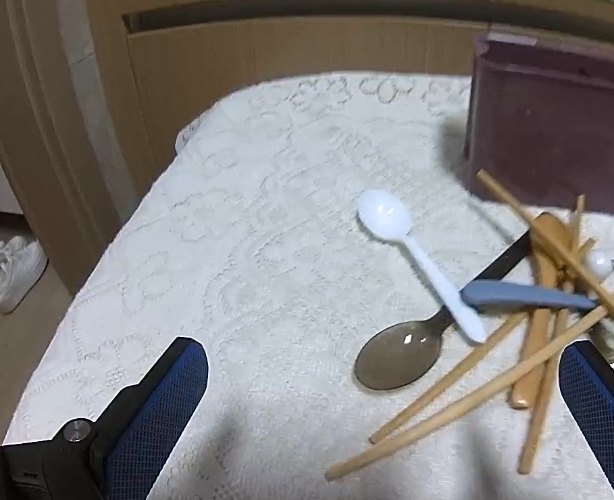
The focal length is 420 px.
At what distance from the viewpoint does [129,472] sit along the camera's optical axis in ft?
0.24

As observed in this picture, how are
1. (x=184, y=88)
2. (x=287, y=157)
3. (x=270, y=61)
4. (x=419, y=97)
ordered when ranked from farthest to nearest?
(x=184, y=88)
(x=270, y=61)
(x=419, y=97)
(x=287, y=157)

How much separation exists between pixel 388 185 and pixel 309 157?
0.259ft

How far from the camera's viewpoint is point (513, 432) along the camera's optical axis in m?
0.16

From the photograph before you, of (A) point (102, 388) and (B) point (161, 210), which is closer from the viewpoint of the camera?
(A) point (102, 388)

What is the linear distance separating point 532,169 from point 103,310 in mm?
307

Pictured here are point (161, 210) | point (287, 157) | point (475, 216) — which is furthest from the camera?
point (287, 157)

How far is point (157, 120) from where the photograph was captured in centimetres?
54.2

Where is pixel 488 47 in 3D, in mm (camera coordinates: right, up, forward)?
(132, 153, 264)

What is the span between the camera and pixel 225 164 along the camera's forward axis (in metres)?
0.35

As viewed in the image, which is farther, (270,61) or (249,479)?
(270,61)

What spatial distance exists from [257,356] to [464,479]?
0.12 meters

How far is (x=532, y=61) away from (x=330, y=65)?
0.774 feet

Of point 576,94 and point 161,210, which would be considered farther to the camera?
point 161,210

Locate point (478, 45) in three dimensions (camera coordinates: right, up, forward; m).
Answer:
(0.119, 0.147, 0.253)

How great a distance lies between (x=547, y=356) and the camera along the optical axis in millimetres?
179

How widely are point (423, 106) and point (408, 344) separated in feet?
0.92

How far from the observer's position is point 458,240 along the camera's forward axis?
261mm

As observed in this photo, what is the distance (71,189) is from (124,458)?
524mm

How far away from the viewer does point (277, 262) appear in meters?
0.27

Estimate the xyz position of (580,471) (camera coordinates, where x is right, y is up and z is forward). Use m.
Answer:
(0.119, -0.107, 0.141)

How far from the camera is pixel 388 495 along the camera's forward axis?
155 millimetres

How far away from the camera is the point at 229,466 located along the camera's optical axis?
0.566 ft
